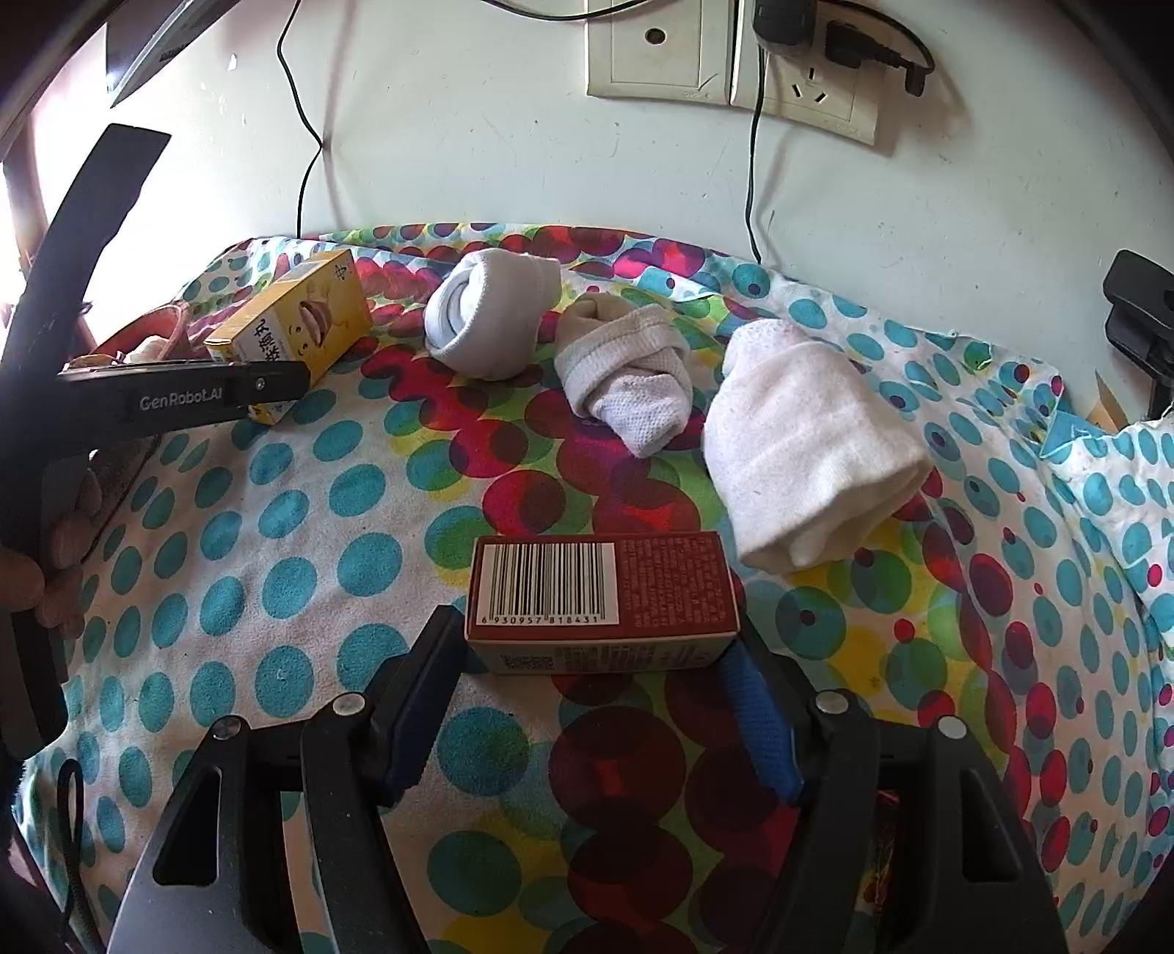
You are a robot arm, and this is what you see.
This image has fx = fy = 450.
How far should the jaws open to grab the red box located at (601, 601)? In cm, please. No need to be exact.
3
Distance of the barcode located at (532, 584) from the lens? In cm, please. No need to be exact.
10
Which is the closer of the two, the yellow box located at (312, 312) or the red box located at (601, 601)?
red box
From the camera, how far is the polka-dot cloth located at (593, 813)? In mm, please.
93
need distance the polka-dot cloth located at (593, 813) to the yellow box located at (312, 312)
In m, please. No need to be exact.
0.23
